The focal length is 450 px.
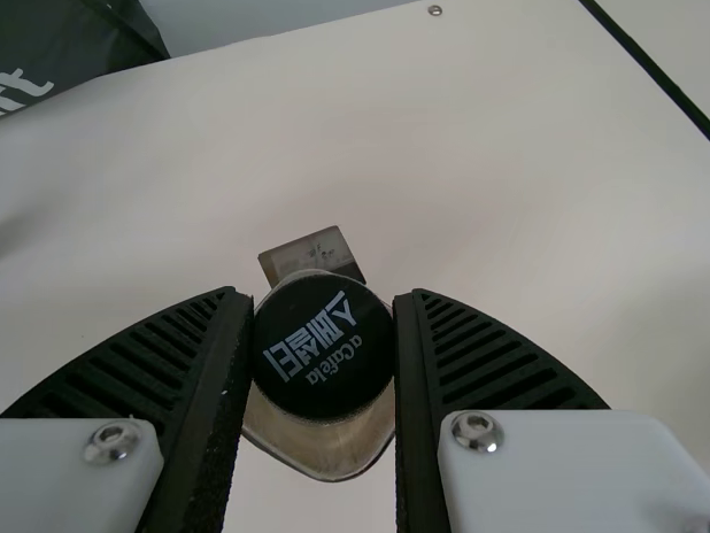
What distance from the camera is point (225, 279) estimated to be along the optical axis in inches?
11.94

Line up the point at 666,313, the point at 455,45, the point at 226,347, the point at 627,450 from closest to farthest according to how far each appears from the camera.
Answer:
1. the point at 627,450
2. the point at 226,347
3. the point at 666,313
4. the point at 455,45

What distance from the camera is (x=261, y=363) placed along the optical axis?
11.4 cm

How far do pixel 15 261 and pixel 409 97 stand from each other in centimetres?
32.1

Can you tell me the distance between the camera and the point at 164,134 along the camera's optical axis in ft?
1.125

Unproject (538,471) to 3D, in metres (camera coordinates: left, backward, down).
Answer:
(-0.025, -0.061, 0.028)

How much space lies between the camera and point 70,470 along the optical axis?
0.201ft

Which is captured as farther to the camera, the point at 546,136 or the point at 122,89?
the point at 546,136

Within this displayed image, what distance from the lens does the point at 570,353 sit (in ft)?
1.018

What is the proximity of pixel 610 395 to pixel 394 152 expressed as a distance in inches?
9.28

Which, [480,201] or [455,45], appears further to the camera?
[455,45]

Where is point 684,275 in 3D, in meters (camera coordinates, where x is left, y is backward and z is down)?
(-0.256, -0.346, 0.007)

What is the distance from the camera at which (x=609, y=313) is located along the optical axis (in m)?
0.326

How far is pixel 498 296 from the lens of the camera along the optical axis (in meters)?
0.321

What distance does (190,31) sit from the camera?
1.801 ft

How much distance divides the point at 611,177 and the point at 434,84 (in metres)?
0.171

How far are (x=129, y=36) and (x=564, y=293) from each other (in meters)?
0.401

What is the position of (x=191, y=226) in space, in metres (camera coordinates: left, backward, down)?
(0.116, -0.316, -0.028)

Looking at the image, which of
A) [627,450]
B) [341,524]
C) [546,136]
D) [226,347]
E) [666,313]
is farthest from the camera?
[546,136]

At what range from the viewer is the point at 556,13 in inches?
17.85

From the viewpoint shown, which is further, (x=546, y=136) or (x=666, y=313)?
(x=546, y=136)

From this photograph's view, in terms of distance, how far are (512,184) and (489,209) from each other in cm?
3.4

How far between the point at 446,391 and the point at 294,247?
0.244m
